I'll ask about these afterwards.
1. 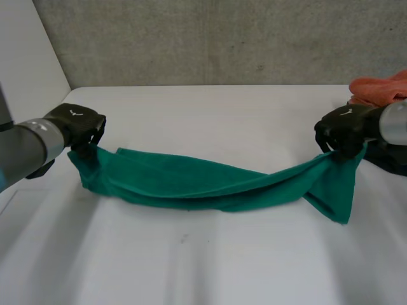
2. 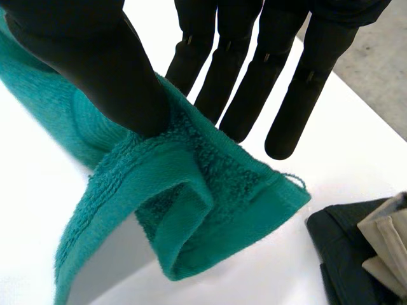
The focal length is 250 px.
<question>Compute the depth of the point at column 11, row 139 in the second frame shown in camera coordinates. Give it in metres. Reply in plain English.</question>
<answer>It's about 0.224 metres away.</answer>
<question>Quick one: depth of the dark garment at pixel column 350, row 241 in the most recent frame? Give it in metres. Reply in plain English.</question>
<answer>Its depth is about 0.252 metres.</answer>
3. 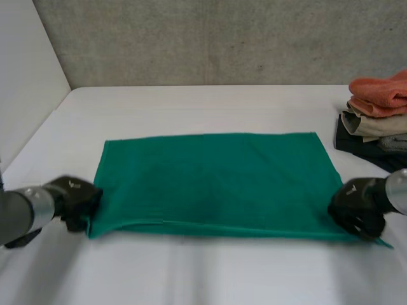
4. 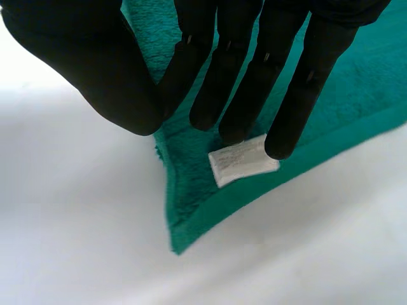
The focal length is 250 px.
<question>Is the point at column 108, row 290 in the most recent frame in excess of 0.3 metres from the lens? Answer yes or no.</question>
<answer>No</answer>
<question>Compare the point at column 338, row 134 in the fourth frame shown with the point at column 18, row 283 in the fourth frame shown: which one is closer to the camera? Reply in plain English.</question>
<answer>The point at column 18, row 283 in the fourth frame shown.</answer>
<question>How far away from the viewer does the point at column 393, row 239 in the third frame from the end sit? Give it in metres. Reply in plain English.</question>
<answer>0.195 metres or so.</answer>
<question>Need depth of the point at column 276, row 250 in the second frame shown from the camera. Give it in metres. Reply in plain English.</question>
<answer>Maybe 0.264 metres.</answer>
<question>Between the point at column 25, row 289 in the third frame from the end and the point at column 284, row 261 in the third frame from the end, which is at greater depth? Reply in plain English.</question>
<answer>The point at column 284, row 261 in the third frame from the end is more distant.</answer>
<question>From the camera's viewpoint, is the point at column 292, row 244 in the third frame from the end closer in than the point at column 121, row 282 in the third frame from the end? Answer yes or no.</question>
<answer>No</answer>
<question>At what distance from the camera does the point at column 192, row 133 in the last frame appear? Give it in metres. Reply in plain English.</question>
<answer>Roughly 0.174 metres.</answer>
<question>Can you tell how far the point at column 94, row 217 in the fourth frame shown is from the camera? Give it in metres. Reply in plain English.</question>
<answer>Looks like 0.162 metres.</answer>
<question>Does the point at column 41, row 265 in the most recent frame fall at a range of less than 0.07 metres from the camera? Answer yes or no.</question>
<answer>No</answer>
